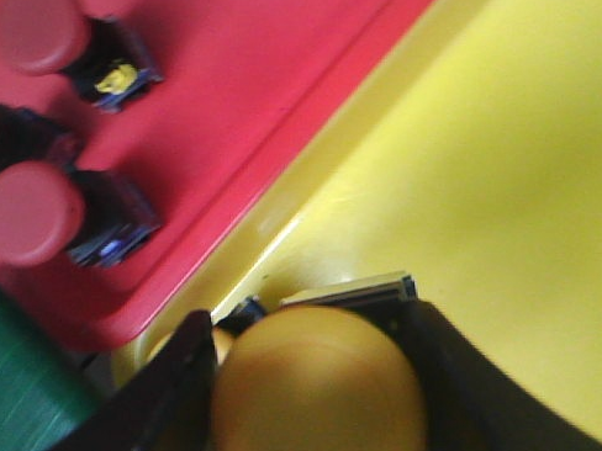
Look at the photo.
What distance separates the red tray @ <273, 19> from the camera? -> 0.291 m.
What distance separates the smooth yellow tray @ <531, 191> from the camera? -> 0.268 m.
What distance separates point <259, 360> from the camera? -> 0.097 m.
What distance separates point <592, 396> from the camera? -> 0.260 m.
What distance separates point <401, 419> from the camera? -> 0.094 m.
